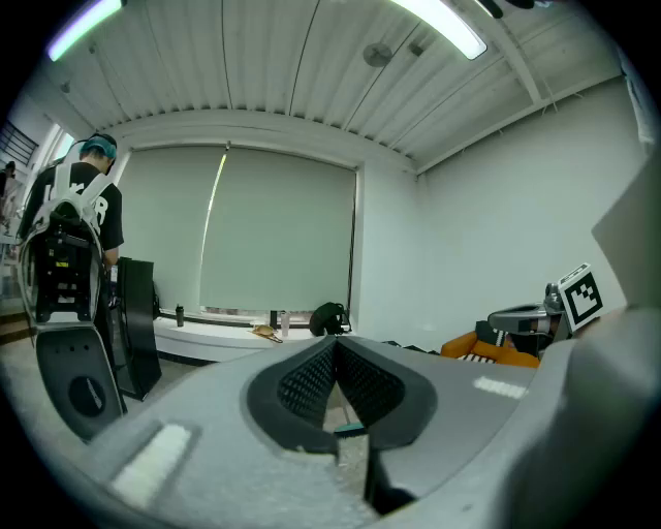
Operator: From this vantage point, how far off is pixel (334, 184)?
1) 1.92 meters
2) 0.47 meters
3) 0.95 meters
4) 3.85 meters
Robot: 1
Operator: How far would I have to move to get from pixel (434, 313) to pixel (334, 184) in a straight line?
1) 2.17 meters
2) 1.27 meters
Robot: 1
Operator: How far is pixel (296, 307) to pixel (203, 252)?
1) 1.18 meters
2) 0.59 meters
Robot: 1
